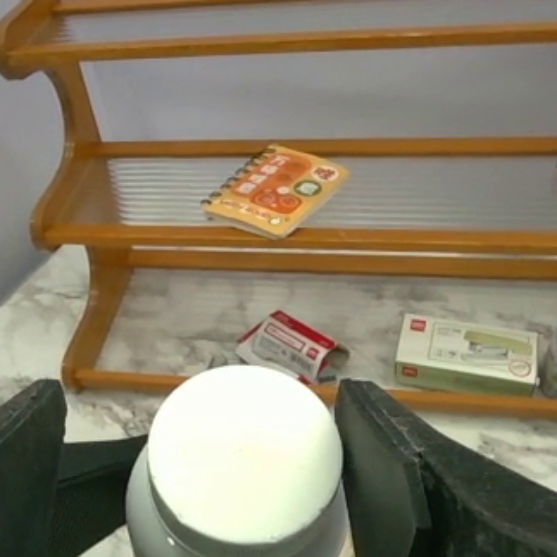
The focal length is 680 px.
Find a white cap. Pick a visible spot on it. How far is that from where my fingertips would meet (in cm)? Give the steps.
Where the fingertips would meet: pixel (199, 393), depth ≈ 14.9 cm
White cap: pixel (245, 449), depth ≈ 13.2 cm
Forward = object depth - fingertip depth = 13.2 - 14.9 = -1.7 cm
Right of the fingertips ≈ 1.0 cm
Down from the fingertips ≈ 0.9 cm
Distance = √(forward² + right² + down²) = √((-1.7)² + 1.0² + 0.9²) = 2.2 cm
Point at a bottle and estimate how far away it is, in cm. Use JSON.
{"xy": [237, 504], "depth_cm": 12.6}
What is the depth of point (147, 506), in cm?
14.7
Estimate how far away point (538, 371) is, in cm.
55.3
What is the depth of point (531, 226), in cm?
49.5
